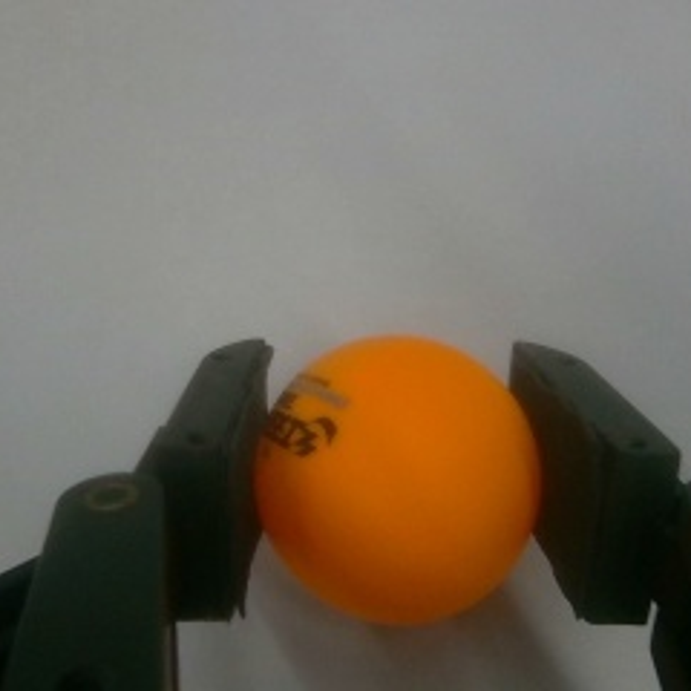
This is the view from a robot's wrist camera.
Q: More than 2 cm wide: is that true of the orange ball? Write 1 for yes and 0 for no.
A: 1
